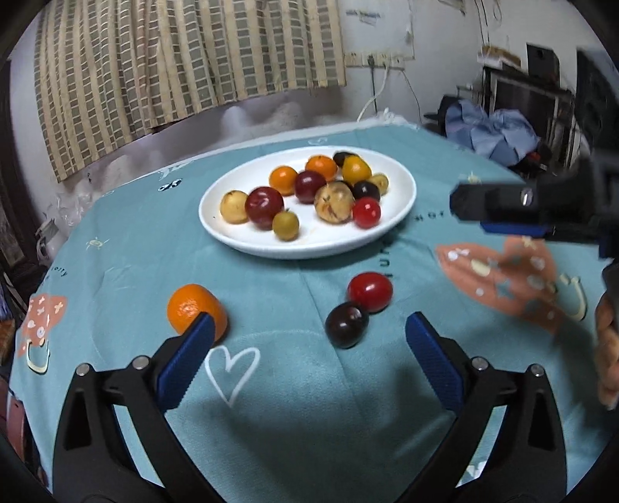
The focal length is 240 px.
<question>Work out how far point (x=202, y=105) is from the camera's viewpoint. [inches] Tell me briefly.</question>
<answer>From where the picture was taken, point (x=202, y=105) is about 28 inches away.</answer>
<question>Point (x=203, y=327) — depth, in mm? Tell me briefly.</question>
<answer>The depth of point (x=203, y=327) is 94 millimetres.</answer>
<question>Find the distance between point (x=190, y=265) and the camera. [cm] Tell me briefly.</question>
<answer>The z-distance from the camera to point (x=190, y=265) is 22 centimetres.</answer>
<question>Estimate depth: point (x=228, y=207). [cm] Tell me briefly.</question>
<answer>Relative to the camera, point (x=228, y=207) sits at a depth of 24 centimetres.</answer>
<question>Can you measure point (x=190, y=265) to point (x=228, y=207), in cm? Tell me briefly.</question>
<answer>Going straight from point (x=190, y=265) to point (x=228, y=207) covers 7 centimetres.</answer>
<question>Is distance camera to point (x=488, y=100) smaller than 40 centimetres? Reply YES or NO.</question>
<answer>NO.</answer>
